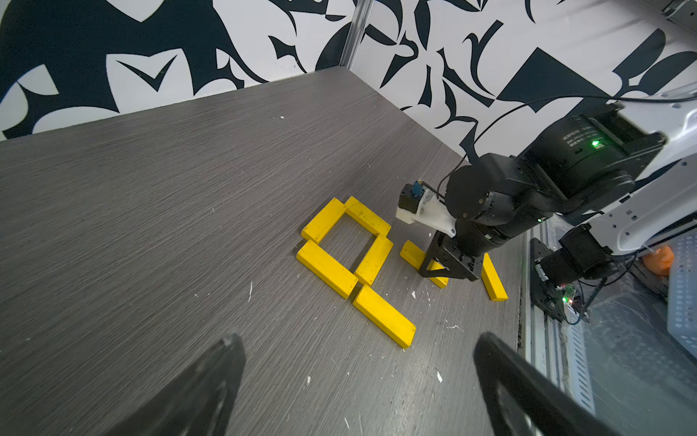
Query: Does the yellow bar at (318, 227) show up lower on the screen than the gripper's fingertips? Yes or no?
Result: no
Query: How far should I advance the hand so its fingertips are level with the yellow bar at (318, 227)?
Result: about 25.8 cm
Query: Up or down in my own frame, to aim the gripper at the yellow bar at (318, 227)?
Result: down
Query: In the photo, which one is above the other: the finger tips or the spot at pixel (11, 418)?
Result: the finger tips
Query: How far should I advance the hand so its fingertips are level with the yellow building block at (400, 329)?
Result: about 16.2 cm
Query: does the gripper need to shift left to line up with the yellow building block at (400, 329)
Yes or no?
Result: no
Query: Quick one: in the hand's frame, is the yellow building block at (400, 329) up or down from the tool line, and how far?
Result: down by 19.2 cm
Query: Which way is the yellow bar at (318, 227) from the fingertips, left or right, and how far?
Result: left by 5.4 cm
